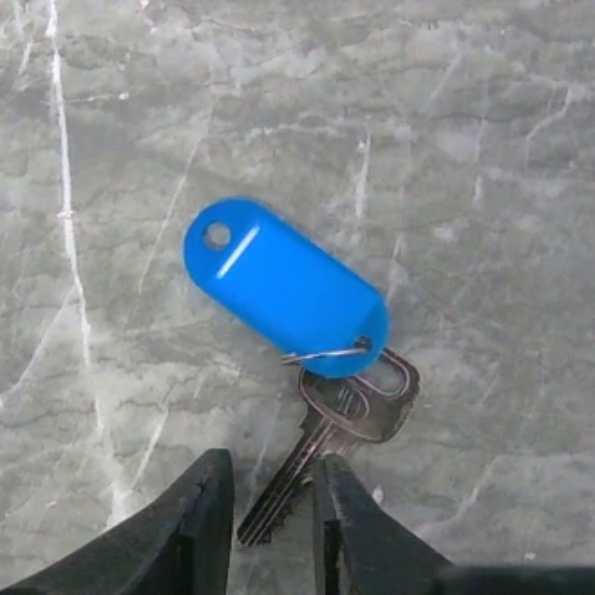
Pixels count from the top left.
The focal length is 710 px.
The shiny metal key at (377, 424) doesn't move. Which way, right or left, does the glossy blue plastic tag need to travel in the image to reach it? right
Robot gripper fingers open to 39 mm: is the glossy blue plastic tag too wide to fit between them? Answer yes or no. no
Down or up: in the picture, where is the glossy blue plastic tag compared with the shiny metal key? up
